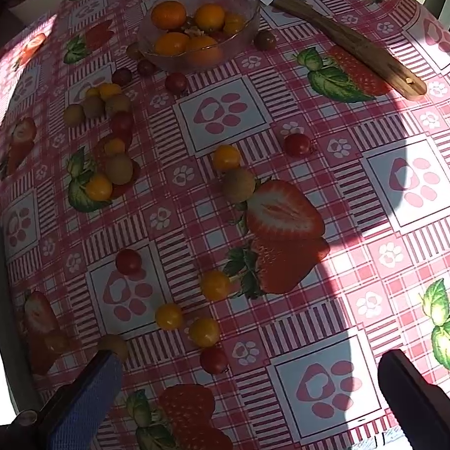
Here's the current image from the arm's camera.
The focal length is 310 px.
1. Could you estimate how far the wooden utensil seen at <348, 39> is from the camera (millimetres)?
approximately 229 millimetres
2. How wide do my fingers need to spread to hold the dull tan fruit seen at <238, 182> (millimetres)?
approximately 25 millimetres
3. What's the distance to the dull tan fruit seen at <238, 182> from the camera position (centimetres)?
approximately 21.7 centimetres
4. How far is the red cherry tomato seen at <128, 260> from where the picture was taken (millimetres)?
approximately 228 millimetres
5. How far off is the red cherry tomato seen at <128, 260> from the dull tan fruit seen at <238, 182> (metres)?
approximately 0.105 metres
